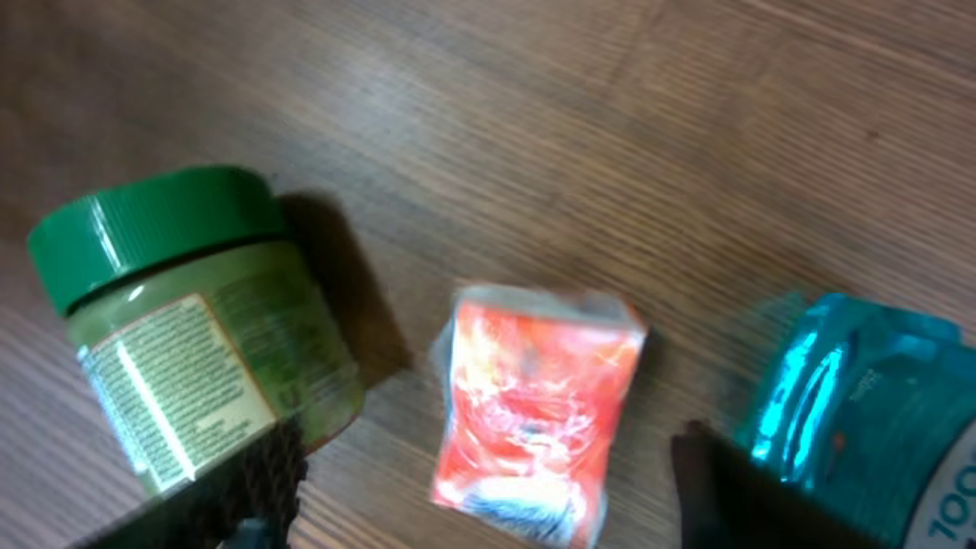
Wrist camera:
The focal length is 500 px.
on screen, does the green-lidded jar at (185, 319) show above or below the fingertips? Above
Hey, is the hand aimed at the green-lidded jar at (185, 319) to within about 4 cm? No
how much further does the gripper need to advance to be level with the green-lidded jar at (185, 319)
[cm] About 3.5 cm
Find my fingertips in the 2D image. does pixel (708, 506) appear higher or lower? Lower
